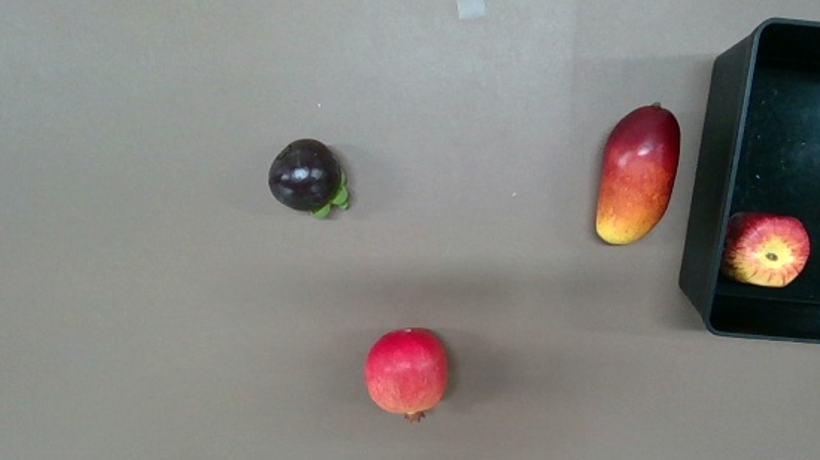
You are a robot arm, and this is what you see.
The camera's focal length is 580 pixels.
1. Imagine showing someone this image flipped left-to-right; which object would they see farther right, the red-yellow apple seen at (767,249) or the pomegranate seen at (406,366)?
the pomegranate
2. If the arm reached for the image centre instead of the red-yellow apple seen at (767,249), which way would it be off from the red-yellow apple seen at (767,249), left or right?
left
